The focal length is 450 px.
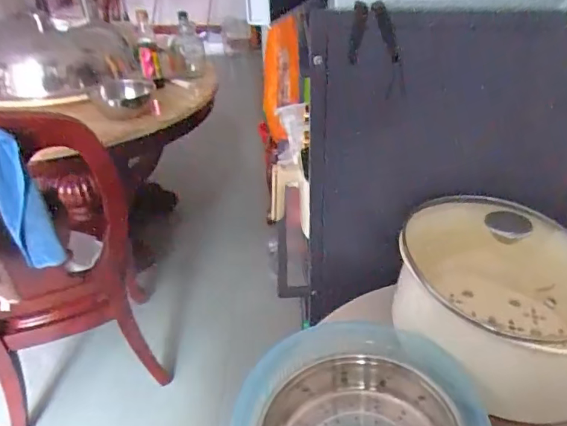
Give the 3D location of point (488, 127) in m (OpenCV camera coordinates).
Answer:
(0.334, -0.138, 0.709)

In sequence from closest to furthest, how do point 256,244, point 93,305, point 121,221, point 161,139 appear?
point 93,305 → point 161,139 → point 121,221 → point 256,244

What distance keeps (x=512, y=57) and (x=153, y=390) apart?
5.123 feet

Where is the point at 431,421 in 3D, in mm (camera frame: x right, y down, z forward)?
(173, 243, 515)

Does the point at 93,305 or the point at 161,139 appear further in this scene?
the point at 161,139

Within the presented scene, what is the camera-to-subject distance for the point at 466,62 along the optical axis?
59.2cm

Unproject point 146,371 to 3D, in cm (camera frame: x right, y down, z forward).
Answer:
(-47.2, 55.3, 160.5)

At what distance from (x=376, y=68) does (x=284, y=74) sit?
1.455 m

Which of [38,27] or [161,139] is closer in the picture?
[161,139]

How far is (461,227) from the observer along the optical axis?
60.8cm

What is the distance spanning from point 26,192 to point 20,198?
22mm

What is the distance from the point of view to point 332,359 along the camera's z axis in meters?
0.554

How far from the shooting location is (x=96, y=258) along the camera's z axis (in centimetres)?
123.1

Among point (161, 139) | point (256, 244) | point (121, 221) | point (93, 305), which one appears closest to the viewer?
point (93, 305)

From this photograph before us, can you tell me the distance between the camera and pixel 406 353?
54.0 cm

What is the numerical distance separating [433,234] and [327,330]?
0.204 m

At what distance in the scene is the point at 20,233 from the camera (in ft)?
3.229

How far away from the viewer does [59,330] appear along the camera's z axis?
52.36 inches

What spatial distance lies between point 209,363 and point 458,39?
5.845ft

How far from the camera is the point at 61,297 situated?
123.2 cm

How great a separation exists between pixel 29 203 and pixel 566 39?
3.256 ft

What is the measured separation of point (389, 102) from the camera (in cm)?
64.5

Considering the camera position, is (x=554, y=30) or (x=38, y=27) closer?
(x=554, y=30)
